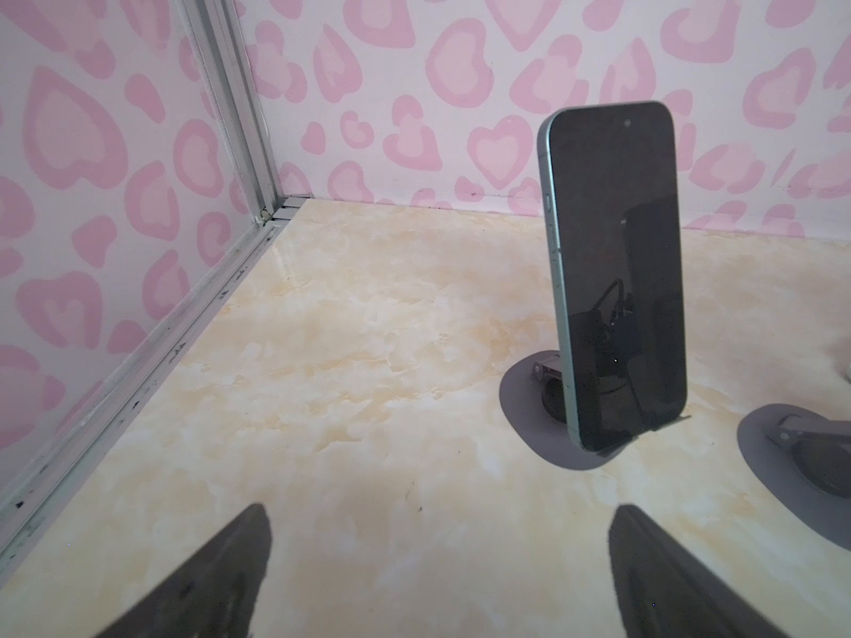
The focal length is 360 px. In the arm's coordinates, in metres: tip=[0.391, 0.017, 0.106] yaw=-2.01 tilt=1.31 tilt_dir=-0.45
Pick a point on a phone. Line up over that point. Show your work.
Phone: pixel (607, 148)
Going straight down, the gripper lands at: (433, 615)
Error right in the picture ≈ 0.070 m
Error up in the picture ≈ 0.124 m
Picture right, in the arm's axes = (cos(yaw), sin(yaw)) = (cos(-2.01), sin(-2.01)) = (-0.425, -0.905)
Picture up, in the arm's axes = (-sin(yaw), cos(yaw)) = (0.905, -0.425)
Move = error right × picture right + error up × picture up = 0.070 × (-0.425, -0.905) + 0.124 × (0.905, -0.425) = (0.082, -0.116) m
Target = tip + move = (0.391, 0.017) + (0.082, -0.116) = (0.473, -0.099) m
Length of the move = √(0.082² + (-0.116)²) = 0.142 m
Lined up before moving (within 0.02 m)? 0.142 ≥ 0.02, so no
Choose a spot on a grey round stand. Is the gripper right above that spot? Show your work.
Grey round stand: pixel (543, 432)
Going straight down, the gripper lands at: (433, 615)
Error right in the picture ≈ 0.067 m
Error up in the picture ≈ 0.087 m
Picture right, in the arm's axes = (cos(yaw), sin(yaw)) = (cos(-2.01), sin(-2.01)) = (-0.425, -0.905)
Picture up, in the arm's axes = (-sin(yaw), cos(yaw)) = (0.905, -0.425)
Move = error right × picture right + error up × picture up = 0.067 × (-0.425, -0.905) + 0.087 × (0.905, -0.425) = (0.050, -0.098) m
Target = tip + move = (0.391, 0.017) + (0.050, -0.098) = (0.441, -0.081) m
Length of the move = √(0.050² + (-0.098)²) = 0.110 m
Lined up (within 0.02 m)? 0.110 ≥ 0.02, so no
